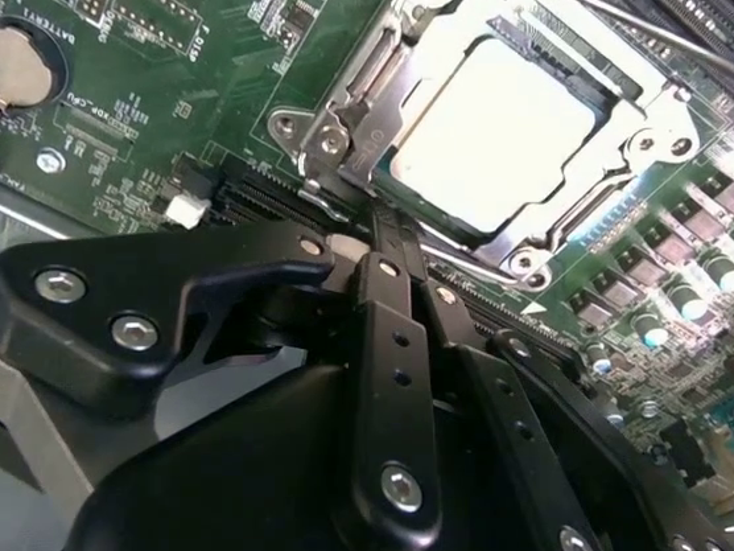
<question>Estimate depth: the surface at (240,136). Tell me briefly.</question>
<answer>Depth: 5.7 inches.</answer>
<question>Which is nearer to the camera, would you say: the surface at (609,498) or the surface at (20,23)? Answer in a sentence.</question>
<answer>The surface at (609,498) is nearer.</answer>
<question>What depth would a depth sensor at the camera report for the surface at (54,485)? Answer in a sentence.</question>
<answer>The camera is 2.5 inches from the surface at (54,485).</answer>
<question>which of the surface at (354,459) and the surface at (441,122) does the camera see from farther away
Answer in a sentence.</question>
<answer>It's the surface at (441,122).</answer>
